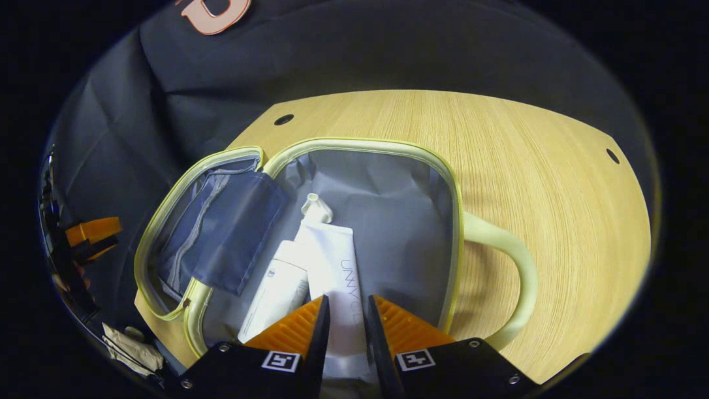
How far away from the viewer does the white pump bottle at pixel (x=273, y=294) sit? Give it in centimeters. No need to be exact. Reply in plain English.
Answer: Somewhere near 16cm.
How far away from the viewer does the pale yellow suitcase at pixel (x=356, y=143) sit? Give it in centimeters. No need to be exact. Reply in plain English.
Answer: Somewhere near 23cm.
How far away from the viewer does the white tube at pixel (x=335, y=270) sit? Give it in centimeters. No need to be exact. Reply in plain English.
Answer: Somewhere near 17cm.
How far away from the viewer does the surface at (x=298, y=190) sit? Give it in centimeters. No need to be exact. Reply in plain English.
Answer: Somewhere near 27cm.
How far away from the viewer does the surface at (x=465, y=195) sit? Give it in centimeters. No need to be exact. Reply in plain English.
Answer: Somewhere near 24cm.
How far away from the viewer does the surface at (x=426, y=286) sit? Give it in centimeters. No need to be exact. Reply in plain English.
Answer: Somewhere near 17cm.
